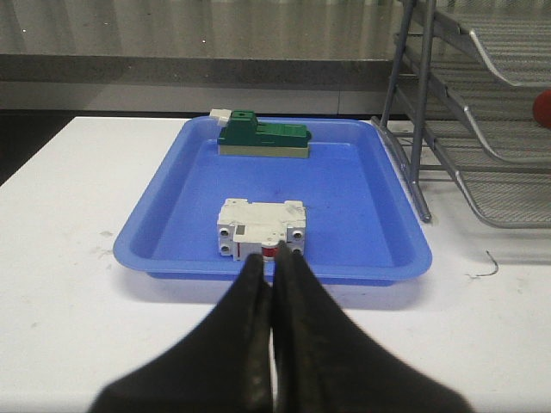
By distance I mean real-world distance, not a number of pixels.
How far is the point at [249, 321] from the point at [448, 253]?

35.4 cm

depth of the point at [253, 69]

64.3 cm

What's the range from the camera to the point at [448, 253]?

39.4 cm

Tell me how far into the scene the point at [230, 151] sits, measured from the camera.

55.4 cm

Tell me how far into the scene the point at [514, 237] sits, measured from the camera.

41.6 cm

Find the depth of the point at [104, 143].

59.0 cm

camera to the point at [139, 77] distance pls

65.1 cm

